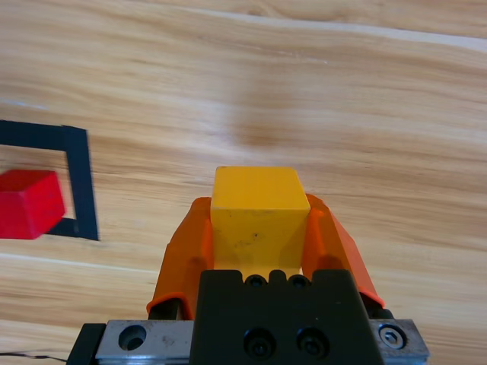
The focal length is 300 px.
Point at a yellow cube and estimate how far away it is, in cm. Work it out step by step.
Location: (259, 203)
Edges: (211, 222), (306, 222)
Apparent size = 306 - 211 = 95 px
Real size ≈ 3.9 cm
Distance = focal length × real size / apparent size = 300 × 3.9 / 95 = 12.3 cm
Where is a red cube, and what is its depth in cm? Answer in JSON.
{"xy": [33, 208], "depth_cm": 21.5}
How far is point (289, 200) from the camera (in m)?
0.126
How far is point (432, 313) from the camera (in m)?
0.286
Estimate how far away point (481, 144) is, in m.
0.214
